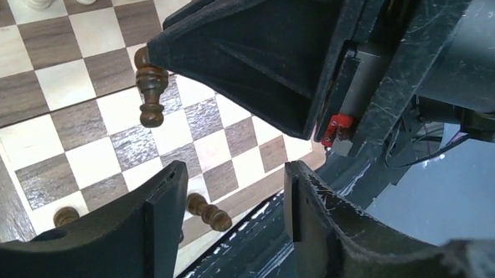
Query: Approach-axis distance from fingertips to the board located at (48, 58), please. (Unit: cm)
Result: about 10.1 cm
Query: How far apart sideways are the gripper tips and the board located at (48, 58), and in what direction (cm)?
Result: left: 13.1 cm
